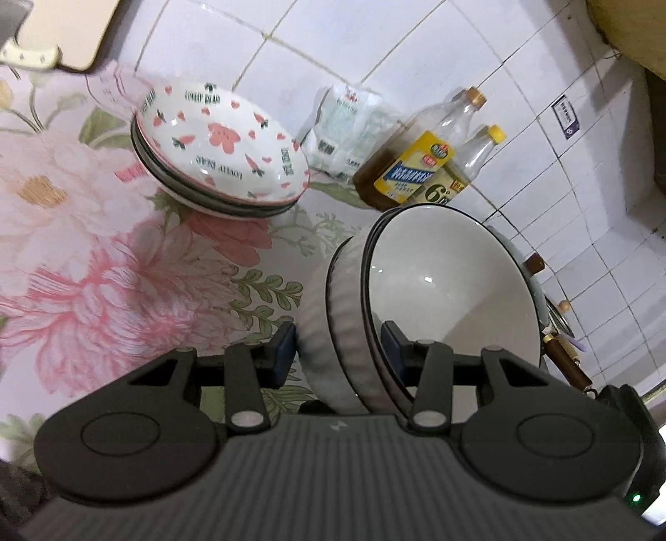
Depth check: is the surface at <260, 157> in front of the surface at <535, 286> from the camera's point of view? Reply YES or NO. YES.
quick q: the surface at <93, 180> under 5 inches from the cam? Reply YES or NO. NO.
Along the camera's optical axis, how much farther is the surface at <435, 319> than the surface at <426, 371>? 4.6 inches.
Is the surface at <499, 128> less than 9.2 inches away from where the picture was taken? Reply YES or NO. NO.
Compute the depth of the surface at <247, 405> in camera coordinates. 2.6 inches.
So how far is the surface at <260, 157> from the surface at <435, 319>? 10.5 inches.
